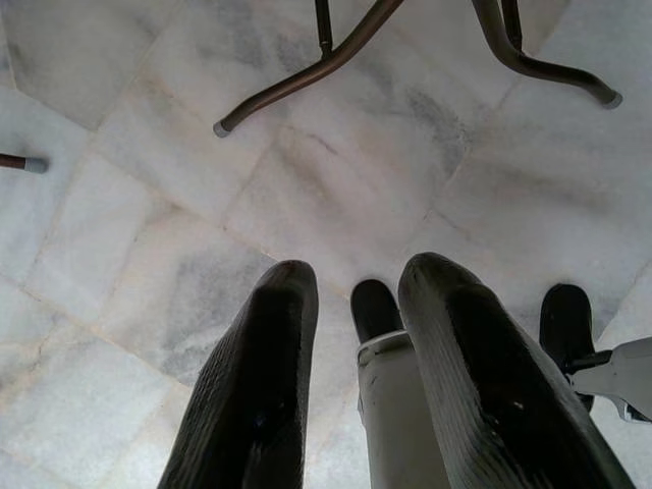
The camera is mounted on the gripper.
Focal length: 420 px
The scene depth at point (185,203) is 703 mm.
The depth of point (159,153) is 712 mm.
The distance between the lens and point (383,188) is 682 mm.
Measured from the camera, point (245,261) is 691 mm away.
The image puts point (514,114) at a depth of 676 mm.
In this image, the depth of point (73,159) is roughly 724 mm.
